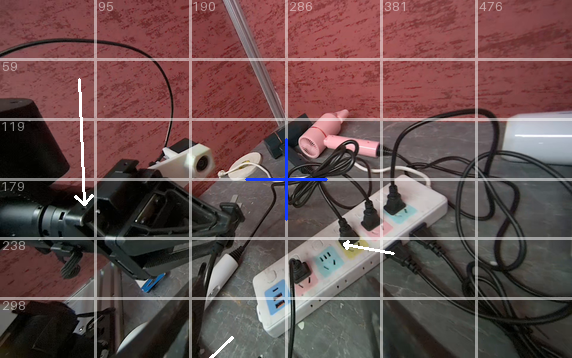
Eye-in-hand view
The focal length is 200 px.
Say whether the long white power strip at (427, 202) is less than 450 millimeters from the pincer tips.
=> Yes.
